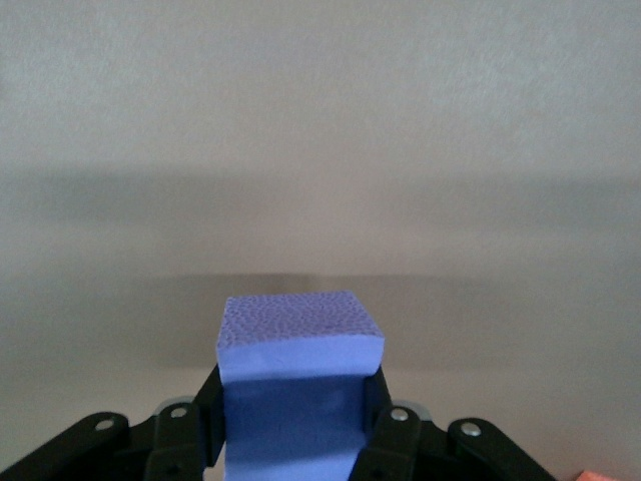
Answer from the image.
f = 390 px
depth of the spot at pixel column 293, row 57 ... 20.5 cm.
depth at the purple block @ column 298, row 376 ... 12.6 cm.
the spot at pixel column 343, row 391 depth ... 13.0 cm.
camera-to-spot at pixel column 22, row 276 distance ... 24.0 cm.
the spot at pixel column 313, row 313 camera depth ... 14.6 cm.
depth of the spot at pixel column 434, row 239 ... 23.4 cm.
